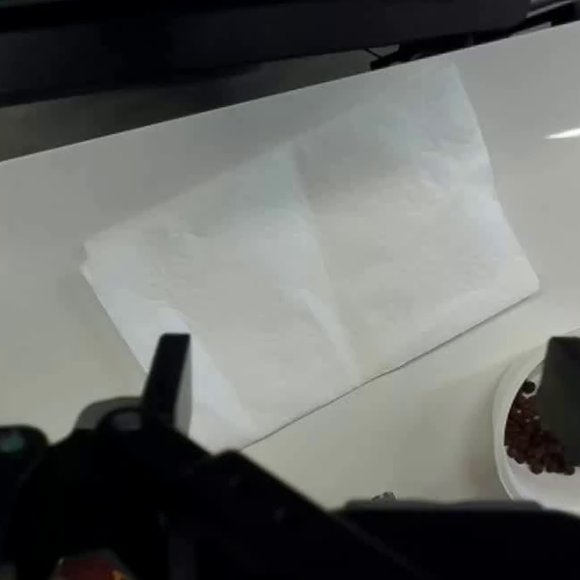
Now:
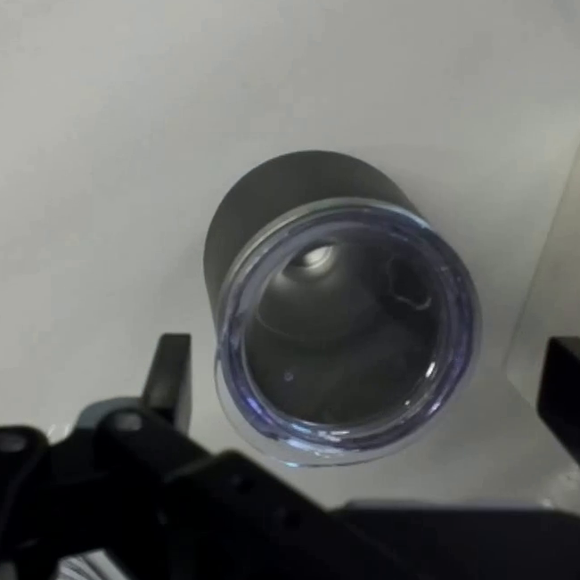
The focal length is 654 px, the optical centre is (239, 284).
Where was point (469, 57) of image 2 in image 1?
[45, 367]
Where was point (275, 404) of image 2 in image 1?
out of view
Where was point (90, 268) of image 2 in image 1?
out of view
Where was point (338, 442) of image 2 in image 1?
out of view
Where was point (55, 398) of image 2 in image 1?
out of view
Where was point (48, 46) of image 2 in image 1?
out of view
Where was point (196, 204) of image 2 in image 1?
out of view
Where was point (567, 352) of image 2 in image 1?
on the gripper
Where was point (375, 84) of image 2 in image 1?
out of view
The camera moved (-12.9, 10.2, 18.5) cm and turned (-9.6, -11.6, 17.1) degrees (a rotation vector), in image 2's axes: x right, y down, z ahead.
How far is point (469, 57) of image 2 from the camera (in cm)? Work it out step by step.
In image 1: (45, 367)
Lens distortion: small
Corrected for the turn = (45, 367) rotated by (9.6, 11.6, -17.1) degrees = (198, 289)
Parallax in x = 198 - 469 = -271 px
Pixels from centre = 198 - 239 = -41 px
Depth = (focal length * move right - pixels from centre * move ahead) / parallax = (654 * (-12.9) - (-41) * 18.5) / (-271) = (-8436.6 - (-758.5)) / (-271) = -7678.1 / (-271) = 28.3 cm
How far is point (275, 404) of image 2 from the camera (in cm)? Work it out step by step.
In image 1: out of view, so can't triangulate
Depth ~ 20.5 cm
